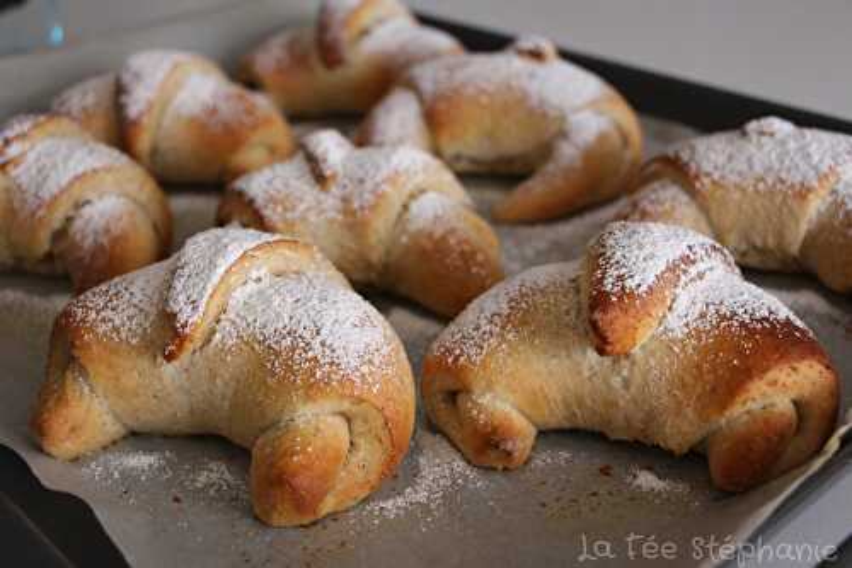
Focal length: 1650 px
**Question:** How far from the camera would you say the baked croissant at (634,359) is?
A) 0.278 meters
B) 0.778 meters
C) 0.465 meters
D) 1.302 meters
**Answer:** C)

